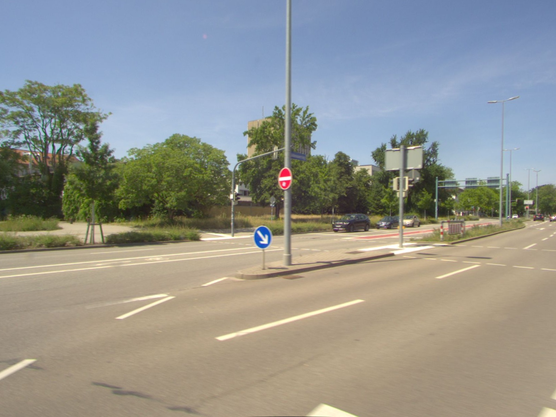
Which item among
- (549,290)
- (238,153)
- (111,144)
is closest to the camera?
(549,290)

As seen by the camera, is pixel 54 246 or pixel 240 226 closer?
pixel 54 246

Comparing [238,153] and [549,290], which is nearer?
[549,290]

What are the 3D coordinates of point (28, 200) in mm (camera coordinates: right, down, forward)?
(-30998, -917, 43362)

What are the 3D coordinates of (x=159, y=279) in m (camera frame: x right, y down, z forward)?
(-2.90, 1.69, 8.45)

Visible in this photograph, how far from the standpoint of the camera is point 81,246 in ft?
58.6

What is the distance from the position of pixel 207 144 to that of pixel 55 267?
766 inches

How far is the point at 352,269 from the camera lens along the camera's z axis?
9.75 metres

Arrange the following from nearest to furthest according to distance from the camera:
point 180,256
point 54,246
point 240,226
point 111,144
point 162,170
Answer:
point 180,256
point 54,246
point 111,144
point 162,170
point 240,226

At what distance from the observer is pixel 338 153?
58.0 m

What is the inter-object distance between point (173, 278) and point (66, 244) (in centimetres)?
1278

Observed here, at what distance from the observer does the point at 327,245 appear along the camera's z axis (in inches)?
718

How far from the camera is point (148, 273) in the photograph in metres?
9.44

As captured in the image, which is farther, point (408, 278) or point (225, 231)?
point (225, 231)

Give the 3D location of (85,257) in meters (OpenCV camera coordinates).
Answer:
(-7.55, 1.86, 13.60)

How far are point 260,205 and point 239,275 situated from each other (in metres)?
36.6

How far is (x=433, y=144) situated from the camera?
72.1 metres

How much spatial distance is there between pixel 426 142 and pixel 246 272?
73.6 meters

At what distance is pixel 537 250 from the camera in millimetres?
14540

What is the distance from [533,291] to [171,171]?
80.2 ft

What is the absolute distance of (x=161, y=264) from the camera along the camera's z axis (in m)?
11.3

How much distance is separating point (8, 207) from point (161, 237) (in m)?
34.0

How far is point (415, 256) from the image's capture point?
1275 cm
